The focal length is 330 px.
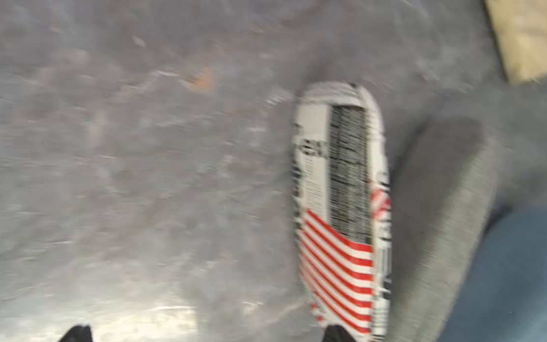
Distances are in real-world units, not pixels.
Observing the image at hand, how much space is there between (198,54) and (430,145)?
0.571 ft

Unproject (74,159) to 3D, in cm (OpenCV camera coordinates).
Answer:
(-13.6, -0.7, 20.1)

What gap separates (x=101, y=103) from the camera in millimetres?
203

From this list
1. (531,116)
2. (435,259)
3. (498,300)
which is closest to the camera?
(435,259)

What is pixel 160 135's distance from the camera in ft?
0.720

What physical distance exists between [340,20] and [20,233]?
0.267 m

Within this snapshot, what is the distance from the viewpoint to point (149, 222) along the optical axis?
223 mm

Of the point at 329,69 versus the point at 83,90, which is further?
the point at 329,69

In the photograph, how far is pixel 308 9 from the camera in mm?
245

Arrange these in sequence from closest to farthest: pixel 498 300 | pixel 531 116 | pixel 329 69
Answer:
pixel 329 69
pixel 498 300
pixel 531 116

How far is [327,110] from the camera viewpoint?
206 millimetres

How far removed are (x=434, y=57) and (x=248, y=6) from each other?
5.92 inches

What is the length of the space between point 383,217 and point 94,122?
191mm

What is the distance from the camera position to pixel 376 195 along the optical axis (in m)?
0.207

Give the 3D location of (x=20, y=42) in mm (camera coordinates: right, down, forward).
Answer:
(-163, -78, 181)

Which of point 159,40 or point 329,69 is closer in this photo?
point 159,40

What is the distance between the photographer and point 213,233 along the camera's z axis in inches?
9.42

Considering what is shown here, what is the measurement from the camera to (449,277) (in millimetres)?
230

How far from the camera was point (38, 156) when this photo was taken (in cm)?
19.2

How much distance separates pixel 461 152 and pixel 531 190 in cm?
13.3

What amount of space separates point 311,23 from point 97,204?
7.64 inches

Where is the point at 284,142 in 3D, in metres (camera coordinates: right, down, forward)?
(0.005, -0.020, 0.251)

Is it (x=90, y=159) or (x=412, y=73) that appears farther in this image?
(x=412, y=73)
